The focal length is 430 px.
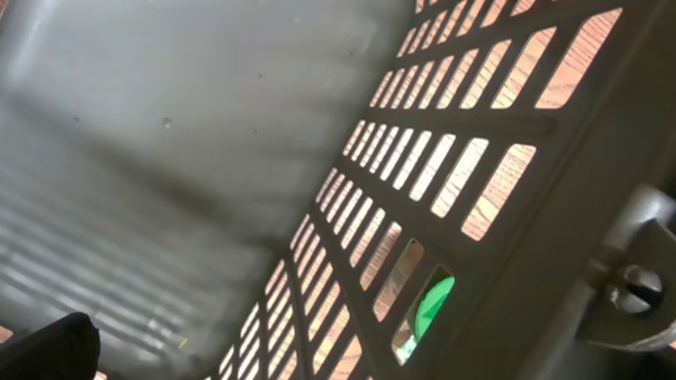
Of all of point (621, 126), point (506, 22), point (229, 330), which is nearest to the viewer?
point (621, 126)

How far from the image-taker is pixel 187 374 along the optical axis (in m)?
0.322

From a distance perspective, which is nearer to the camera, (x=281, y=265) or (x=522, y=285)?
(x=522, y=285)

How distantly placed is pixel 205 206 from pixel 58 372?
0.226 metres

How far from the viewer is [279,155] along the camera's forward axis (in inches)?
11.76

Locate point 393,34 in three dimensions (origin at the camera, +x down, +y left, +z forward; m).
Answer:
(-0.104, -0.037, 0.286)

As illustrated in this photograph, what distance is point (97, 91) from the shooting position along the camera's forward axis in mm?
282

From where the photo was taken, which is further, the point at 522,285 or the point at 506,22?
the point at 506,22

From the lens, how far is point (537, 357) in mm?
69

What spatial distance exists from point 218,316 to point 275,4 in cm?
22.7

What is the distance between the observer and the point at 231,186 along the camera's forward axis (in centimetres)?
30.0

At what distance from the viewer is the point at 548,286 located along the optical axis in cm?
7.3

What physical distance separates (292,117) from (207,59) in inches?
2.71

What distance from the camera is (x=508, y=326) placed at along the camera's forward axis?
77mm

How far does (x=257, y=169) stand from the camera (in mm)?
300

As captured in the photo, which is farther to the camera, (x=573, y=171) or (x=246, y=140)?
(x=246, y=140)

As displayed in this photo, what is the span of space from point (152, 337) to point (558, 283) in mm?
316

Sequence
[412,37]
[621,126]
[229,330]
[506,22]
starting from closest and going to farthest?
1. [621,126]
2. [506,22]
3. [412,37]
4. [229,330]

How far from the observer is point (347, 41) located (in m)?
0.289

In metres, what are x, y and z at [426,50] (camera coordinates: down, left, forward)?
(-0.074, -0.047, 0.226)

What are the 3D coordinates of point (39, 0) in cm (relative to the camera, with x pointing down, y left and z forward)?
(-12.3, 19.4, 26.7)

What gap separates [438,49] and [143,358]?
29.9cm

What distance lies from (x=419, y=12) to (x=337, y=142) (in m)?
0.099
